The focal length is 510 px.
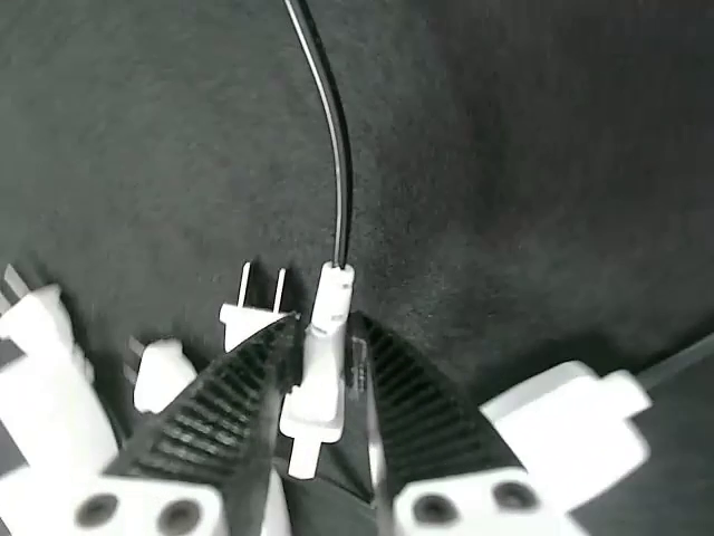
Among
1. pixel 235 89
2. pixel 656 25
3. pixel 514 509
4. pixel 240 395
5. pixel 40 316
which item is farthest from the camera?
pixel 40 316

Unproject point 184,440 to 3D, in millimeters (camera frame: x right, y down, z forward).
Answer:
(-29, 31, 87)

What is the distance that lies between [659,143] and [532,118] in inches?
1.23

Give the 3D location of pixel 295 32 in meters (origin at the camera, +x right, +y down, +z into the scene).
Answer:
(-0.016, -0.066, 0.147)

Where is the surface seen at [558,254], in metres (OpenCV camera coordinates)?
(0.057, -0.002, 0.140)

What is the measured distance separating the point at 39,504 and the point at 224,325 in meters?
0.111

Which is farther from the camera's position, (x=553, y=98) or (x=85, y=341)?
(x=85, y=341)

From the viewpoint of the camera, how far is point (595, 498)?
154 millimetres

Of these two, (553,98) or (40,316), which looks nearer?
(553,98)

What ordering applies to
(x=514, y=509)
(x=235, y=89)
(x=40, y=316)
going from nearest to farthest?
(x=514, y=509) < (x=235, y=89) < (x=40, y=316)

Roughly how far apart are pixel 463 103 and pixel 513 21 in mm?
23

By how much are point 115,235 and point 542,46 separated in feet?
0.495

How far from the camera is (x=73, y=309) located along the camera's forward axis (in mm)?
198

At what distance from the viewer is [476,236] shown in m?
0.146

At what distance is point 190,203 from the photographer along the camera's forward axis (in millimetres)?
171

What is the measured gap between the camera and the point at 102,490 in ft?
0.244

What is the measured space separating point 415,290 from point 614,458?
0.224 ft

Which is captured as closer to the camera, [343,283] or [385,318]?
[343,283]

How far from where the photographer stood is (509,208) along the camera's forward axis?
141 millimetres

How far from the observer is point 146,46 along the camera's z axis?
6.36 inches

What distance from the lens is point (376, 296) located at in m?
0.159

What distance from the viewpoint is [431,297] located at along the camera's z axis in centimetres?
15.4

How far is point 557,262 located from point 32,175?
0.184 metres
